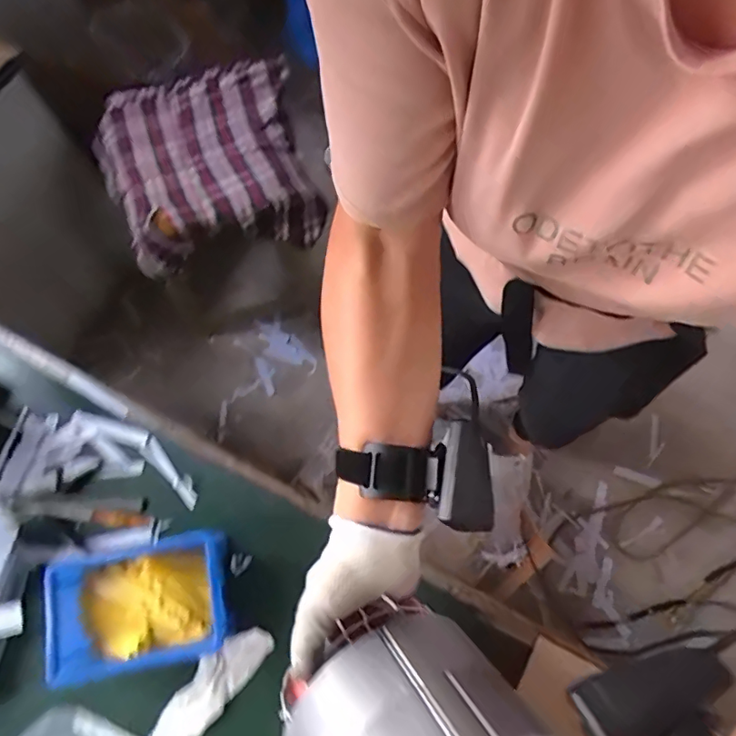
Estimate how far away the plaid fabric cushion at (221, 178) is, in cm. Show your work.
Edges: (107, 191), (295, 144)
Actual size ~ 38.0 cm
Size in pixels = sqrt((295 - 107)**2 + (191 - 144)**2) = 194 px
Focal length ~ 520 px
Distance = focal length * actual size / size in pixels = 520 * 38.0 / 194 = 101.9 cm
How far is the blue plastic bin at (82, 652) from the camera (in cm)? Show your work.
Edges: (44, 627), (225, 588)
Actual size ~ 16.4 cm
Size in pixels = sqrt((225 - 44)**2 + (627 - 588)**2) = 185 px
Distance = focal length * actual size / size in pixels = 520 * 16.4 / 185 = 46.1 cm
